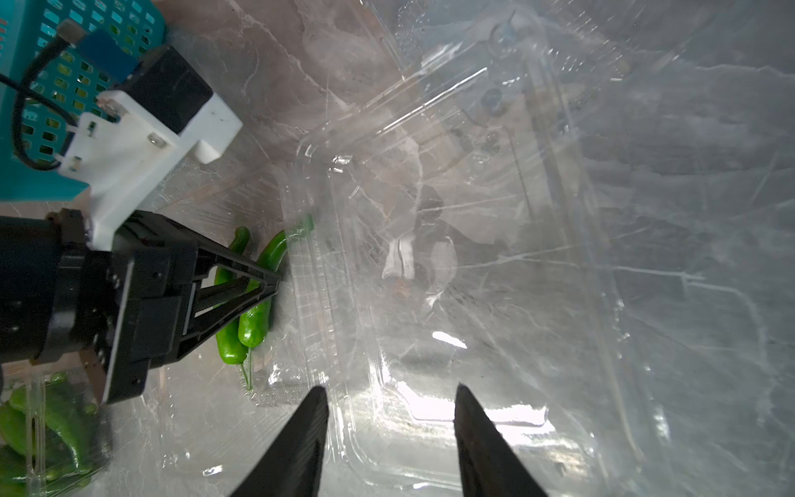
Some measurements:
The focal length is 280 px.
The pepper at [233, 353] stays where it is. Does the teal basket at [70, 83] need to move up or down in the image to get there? down
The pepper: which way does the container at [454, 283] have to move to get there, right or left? left
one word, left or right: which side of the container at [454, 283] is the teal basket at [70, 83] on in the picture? left
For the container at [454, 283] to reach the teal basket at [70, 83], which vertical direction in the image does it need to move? up
